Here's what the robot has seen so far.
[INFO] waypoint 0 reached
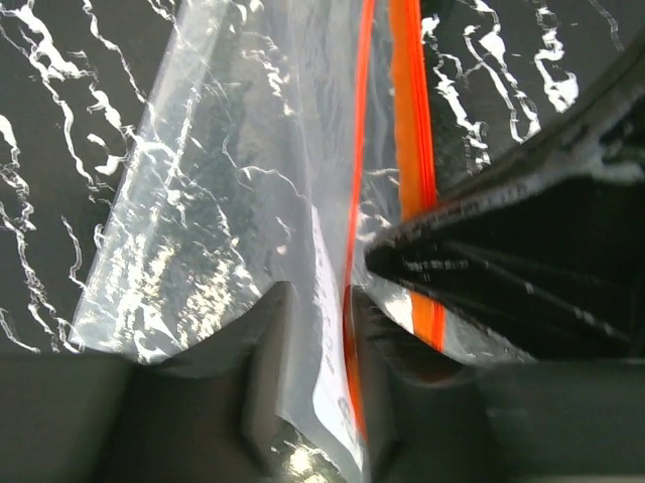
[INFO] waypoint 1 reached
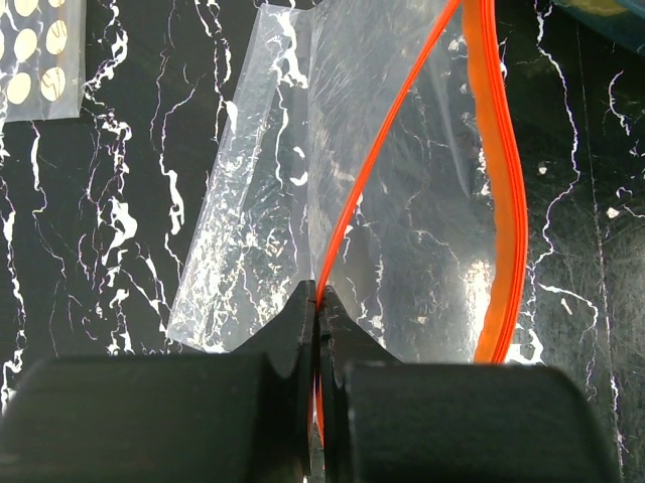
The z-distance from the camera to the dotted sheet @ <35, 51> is 352 mm.
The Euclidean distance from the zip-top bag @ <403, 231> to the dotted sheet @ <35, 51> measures 365 mm.
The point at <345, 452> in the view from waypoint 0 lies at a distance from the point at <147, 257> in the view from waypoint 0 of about 186 mm.
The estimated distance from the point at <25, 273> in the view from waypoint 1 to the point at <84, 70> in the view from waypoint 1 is 190 mm.
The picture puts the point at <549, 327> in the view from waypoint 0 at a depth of 104 mm.
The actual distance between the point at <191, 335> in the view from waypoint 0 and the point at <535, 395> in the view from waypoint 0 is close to 256 mm.
